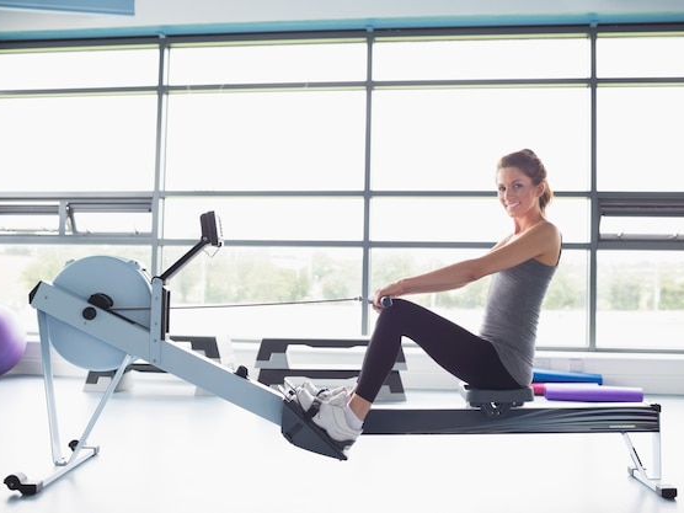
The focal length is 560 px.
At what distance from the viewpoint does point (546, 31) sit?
4.65m

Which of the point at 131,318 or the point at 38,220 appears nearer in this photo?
the point at 131,318

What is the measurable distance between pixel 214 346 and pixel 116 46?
120 inches

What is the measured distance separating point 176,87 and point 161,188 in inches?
35.7

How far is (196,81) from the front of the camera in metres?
5.02

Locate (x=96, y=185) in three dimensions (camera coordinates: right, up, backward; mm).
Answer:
(-2238, 651, -5136)

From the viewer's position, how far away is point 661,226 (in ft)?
14.9

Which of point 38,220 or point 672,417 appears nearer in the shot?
point 672,417

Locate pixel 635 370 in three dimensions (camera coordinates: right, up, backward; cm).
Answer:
(230, -90, -432)

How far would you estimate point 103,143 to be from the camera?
204 inches

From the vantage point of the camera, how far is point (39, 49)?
5300 mm

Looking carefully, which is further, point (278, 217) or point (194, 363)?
point (278, 217)

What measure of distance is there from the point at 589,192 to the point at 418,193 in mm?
1402

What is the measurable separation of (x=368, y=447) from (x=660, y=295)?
3.11 metres

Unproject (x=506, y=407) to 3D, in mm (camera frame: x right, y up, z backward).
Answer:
(611, -563, -2062)

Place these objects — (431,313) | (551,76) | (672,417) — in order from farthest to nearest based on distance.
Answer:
(551,76) → (672,417) → (431,313)

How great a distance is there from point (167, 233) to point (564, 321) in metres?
3.52

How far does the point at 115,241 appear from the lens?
507 cm

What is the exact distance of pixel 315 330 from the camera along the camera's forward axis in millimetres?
4951

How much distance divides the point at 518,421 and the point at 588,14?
12.2ft

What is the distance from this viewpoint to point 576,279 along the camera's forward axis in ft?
15.3

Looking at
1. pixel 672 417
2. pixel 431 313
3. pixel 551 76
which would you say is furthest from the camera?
pixel 551 76

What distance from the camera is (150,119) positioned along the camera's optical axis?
16.7 feet
